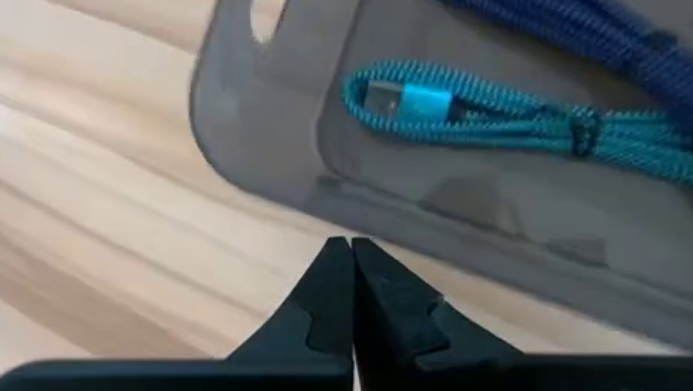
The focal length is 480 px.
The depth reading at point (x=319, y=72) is 0.201 meters.
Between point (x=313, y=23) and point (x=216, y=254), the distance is 0.107 meters.
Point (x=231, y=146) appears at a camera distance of 0.207 meters.
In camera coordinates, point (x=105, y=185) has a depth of 0.219 meters.
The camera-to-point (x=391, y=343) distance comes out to 0.073 meters.
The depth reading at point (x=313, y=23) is 0.203 meters.
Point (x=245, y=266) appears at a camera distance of 0.204 meters.
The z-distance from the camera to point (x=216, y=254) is 0.206 meters.
